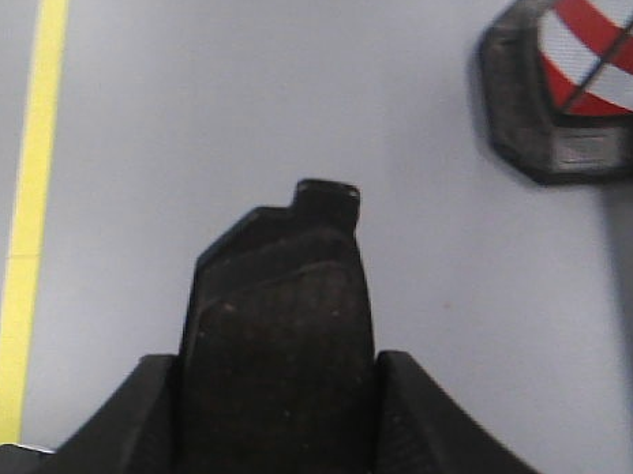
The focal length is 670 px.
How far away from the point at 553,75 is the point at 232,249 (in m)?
1.112

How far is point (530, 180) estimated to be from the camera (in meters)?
1.194

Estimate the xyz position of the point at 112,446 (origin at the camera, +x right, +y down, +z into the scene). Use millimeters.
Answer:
(-26, 26, 84)

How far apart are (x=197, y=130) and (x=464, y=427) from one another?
1.157 m

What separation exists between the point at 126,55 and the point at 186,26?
12.7 cm

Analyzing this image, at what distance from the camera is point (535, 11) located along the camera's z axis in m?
1.233

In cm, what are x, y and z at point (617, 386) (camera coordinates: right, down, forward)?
(46.5, 23.2, 108.0)

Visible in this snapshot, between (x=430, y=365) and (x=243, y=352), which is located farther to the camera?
(x=430, y=365)

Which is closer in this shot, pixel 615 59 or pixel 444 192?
pixel 615 59

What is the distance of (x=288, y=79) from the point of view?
1.246m

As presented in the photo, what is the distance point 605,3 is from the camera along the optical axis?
100.3 centimetres

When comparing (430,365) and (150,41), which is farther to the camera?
(150,41)

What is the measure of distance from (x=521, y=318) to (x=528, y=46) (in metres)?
0.473

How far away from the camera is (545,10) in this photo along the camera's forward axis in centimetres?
122.2

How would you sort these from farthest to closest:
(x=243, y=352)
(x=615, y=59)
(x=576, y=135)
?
1. (x=576, y=135)
2. (x=615, y=59)
3. (x=243, y=352)

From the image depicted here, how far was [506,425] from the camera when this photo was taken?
1.052m

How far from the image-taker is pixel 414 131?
1.220m

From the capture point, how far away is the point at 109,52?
1.252 meters

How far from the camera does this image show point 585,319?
111.4cm

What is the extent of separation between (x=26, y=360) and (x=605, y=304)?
93.5 centimetres

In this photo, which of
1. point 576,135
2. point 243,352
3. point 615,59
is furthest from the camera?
point 576,135

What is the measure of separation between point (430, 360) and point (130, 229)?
0.543m

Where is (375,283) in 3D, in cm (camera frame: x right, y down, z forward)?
(9.8, 7.8, 111.9)
